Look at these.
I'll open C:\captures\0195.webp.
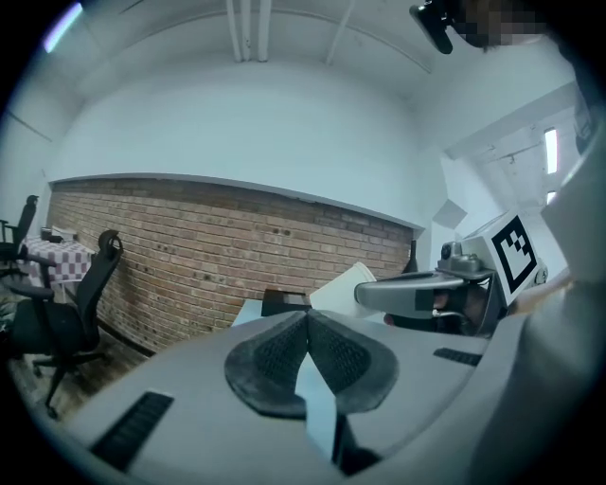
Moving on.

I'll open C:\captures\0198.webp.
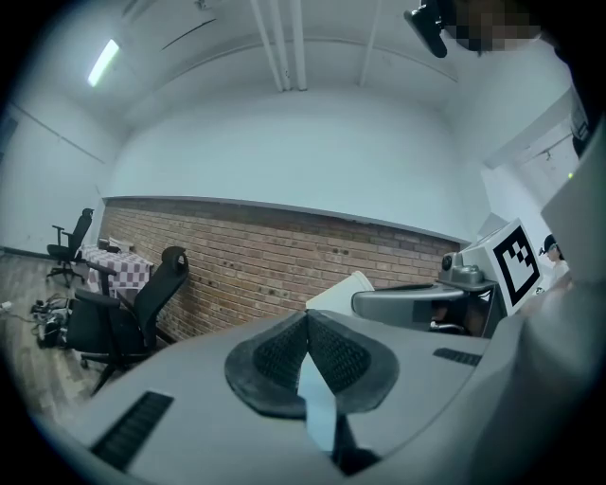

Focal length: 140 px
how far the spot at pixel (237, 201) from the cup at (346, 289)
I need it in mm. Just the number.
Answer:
1007
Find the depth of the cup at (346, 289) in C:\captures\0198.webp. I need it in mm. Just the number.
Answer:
157
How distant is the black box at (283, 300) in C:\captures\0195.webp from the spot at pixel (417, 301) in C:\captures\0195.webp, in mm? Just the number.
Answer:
670
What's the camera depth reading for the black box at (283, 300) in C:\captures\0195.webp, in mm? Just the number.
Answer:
689
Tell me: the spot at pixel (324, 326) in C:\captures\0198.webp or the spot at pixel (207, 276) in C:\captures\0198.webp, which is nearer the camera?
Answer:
spot at pixel (324, 326) in C:\captures\0198.webp
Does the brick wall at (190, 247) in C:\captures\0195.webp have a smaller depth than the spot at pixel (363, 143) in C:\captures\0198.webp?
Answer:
Yep.
